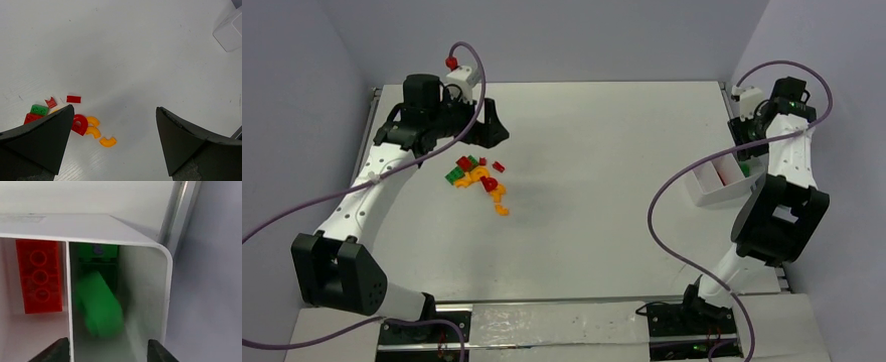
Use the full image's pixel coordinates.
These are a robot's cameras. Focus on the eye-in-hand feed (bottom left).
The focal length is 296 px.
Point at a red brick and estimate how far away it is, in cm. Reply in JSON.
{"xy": [37, 277], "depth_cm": 24.4}
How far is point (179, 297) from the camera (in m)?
0.307
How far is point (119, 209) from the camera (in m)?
0.257
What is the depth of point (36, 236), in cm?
15.1
